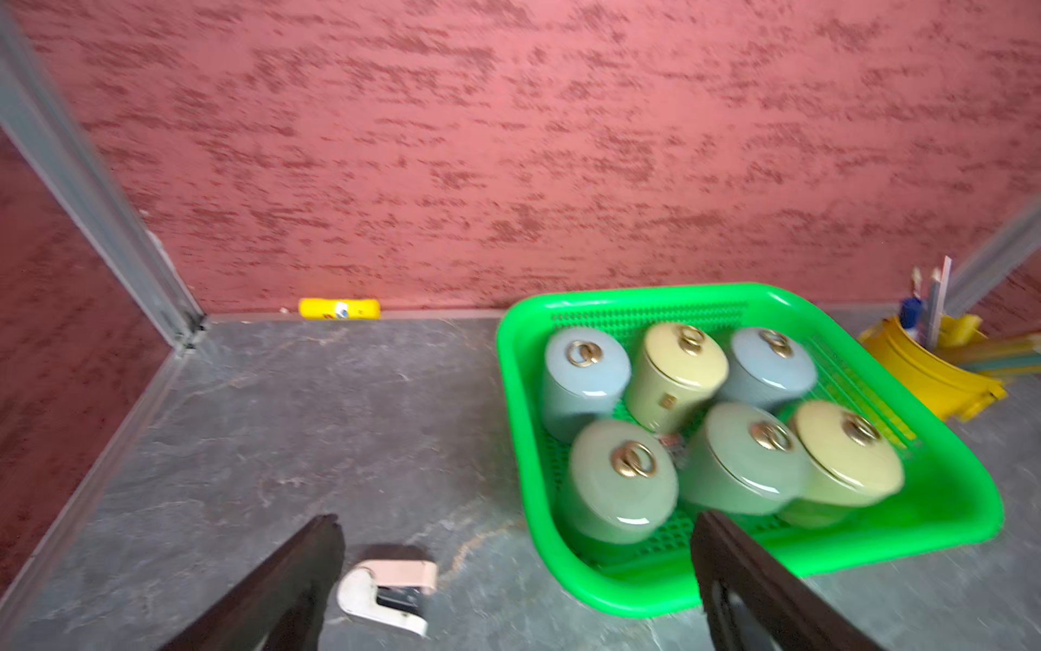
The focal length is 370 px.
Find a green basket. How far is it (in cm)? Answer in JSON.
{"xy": [945, 511], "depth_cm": 28.9}
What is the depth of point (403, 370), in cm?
43.2
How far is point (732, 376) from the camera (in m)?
0.375
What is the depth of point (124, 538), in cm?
29.4
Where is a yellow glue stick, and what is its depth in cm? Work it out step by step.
Pixel: (316, 308)
Edge pixels: (298, 308), (379, 308)
Size in pixels = 379 - 298 = 81 px
True size ≈ 10.4 cm
Distance from the camera = focal length * true size / size in pixels = 370 * 10.4 / 81 = 47.5 cm
